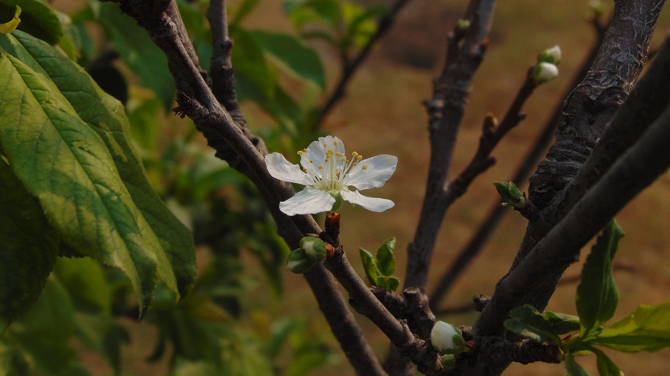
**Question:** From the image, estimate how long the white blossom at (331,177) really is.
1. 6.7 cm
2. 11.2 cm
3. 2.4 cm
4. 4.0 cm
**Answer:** 3

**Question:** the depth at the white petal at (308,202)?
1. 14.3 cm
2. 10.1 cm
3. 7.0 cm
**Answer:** 1

